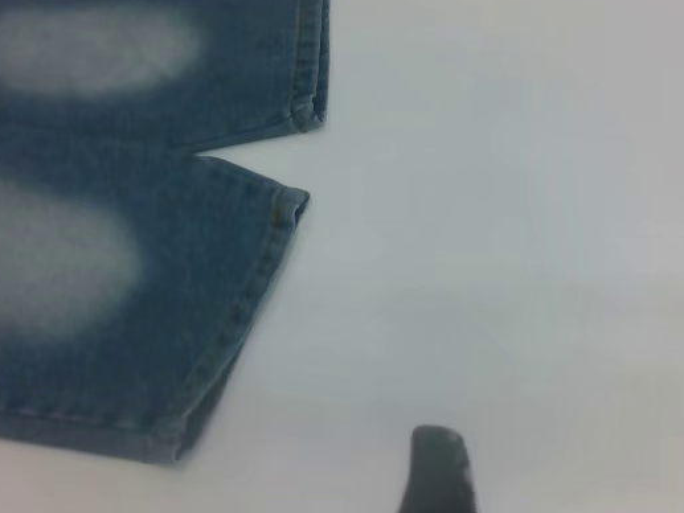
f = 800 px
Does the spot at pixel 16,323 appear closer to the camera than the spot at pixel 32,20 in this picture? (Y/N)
Y
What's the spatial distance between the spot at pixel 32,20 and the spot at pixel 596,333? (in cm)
about 46.7 centimeters
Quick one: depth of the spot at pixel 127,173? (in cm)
about 52.8 centimeters
